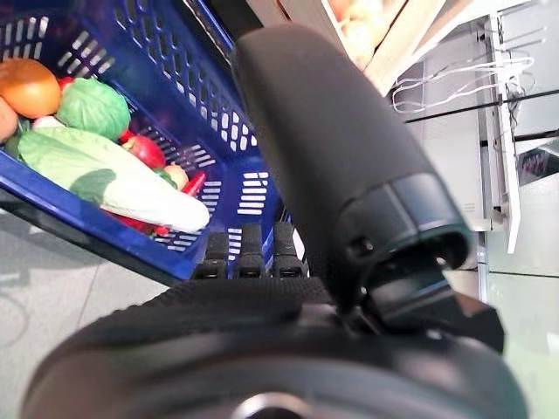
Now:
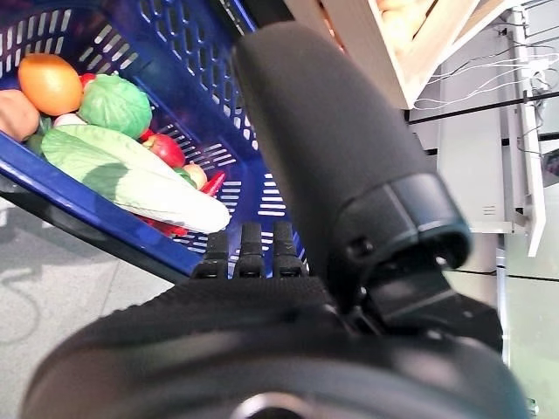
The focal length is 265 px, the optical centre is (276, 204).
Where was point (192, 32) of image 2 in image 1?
[166, 38]
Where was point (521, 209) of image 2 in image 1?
[499, 208]
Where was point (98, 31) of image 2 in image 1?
[75, 38]
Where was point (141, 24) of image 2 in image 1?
[117, 31]
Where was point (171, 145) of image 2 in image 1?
[151, 146]
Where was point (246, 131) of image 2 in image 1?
[224, 132]
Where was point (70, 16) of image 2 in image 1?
[48, 22]
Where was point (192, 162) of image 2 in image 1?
[173, 163]
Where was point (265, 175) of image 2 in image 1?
[244, 175]
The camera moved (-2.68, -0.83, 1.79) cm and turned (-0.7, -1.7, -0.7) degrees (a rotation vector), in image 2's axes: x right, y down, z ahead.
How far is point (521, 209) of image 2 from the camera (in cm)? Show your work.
In image 1: (499, 208)
Lens distortion: small
Corrected for the turn = (499, 208) rotated by (0.7, 1.7, 0.7) degrees = (513, 208)
Shift in x = 513 − 521 = -8 px, too small to triangulate
Depth by eye ≈ 119.5 cm
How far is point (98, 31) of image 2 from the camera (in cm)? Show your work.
In image 1: (75, 38)
Lens distortion: small
Corrected for the turn = (75, 38) rotated by (0.7, 1.7, 0.7) degrees = (88, 35)
Shift in x = 88 − 98 = -10 px
Pixels from centre = 88 − 276 = -188 px
Depth = (focal length × move right − pixels from centre × move ahead) ÷ shift = (265 × (-2.68) − (-188) × 1.79) ÷ (-10) = (-710.2 − (-336.52)) ÷ (-10) = -373.68 ÷ (-10) = 37.4 cm
